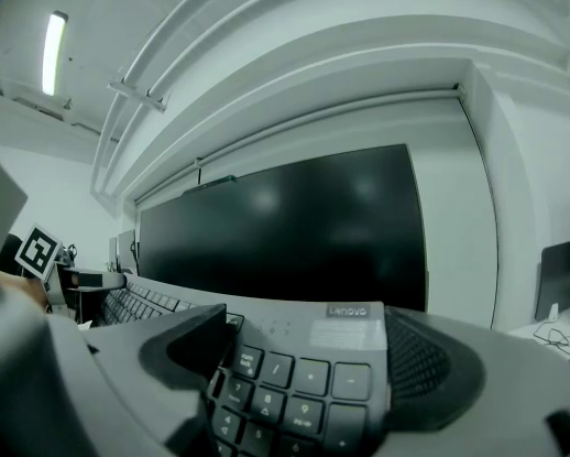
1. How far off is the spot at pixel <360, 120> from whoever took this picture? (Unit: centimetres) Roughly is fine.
About 70 cm.
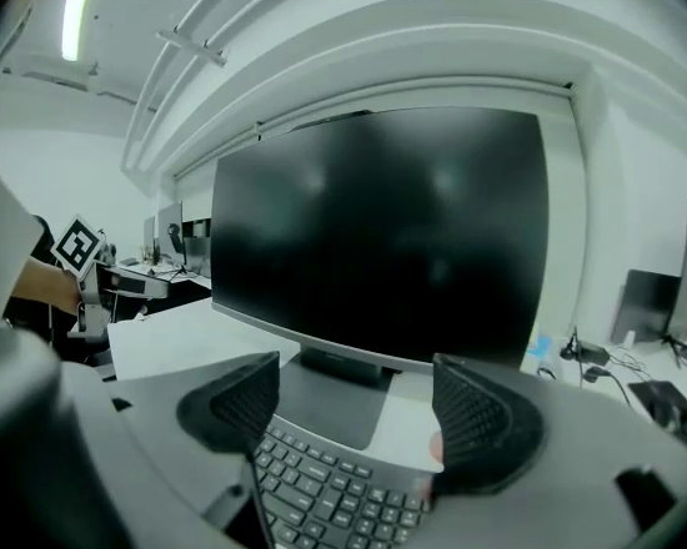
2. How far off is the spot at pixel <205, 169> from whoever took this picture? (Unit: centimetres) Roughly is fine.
About 146 cm.
